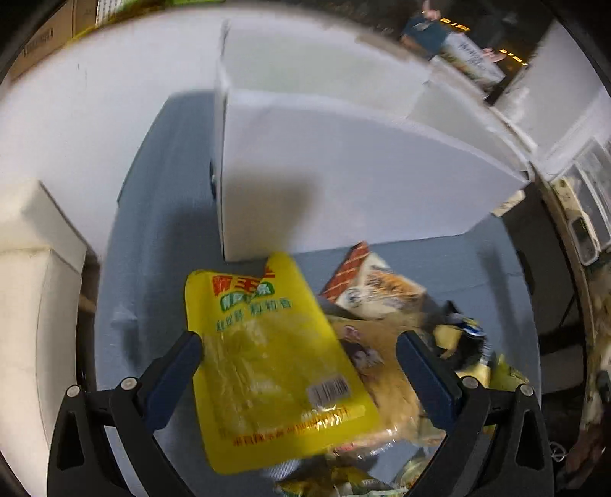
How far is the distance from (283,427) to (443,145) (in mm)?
154

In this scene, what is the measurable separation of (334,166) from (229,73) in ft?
0.681

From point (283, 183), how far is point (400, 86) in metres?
0.289

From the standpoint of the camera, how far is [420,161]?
9.8 centimetres

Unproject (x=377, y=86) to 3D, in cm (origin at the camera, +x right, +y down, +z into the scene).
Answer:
(10.0, -23.4, 23.2)

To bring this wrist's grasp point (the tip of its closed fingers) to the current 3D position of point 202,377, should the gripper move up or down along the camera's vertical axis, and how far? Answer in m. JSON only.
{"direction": "down", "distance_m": 0.022}

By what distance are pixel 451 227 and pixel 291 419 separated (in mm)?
233

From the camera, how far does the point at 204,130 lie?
20.7cm

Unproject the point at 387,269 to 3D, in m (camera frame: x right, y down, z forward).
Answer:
(0.066, 0.003, 0.172)

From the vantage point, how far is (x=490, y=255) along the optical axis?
262 millimetres

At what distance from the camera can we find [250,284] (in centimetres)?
13.1

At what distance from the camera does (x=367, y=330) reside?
132mm

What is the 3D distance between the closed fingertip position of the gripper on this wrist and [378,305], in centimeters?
6.1

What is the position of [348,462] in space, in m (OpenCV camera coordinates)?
(0.032, 0.135, 0.116)

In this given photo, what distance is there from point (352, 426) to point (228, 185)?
0.403 feet

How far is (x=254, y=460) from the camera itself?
78mm

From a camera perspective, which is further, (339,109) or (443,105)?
(443,105)

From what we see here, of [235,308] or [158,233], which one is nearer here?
[235,308]

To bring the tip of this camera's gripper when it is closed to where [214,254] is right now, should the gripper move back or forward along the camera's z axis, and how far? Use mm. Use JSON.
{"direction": "forward", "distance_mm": 27}

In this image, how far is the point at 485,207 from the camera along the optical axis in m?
0.180

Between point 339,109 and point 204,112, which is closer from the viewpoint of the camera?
point 339,109

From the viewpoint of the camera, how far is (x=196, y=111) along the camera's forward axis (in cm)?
22.1

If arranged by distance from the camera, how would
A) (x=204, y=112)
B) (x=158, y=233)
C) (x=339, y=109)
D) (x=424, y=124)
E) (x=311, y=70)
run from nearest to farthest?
(x=339, y=109), (x=158, y=233), (x=311, y=70), (x=204, y=112), (x=424, y=124)

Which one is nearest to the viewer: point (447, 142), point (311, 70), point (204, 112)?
point (447, 142)

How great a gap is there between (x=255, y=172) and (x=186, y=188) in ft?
0.396

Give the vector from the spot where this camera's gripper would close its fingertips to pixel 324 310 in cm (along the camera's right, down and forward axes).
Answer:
(1.6, -0.3, 3.2)

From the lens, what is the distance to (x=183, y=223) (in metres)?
0.160
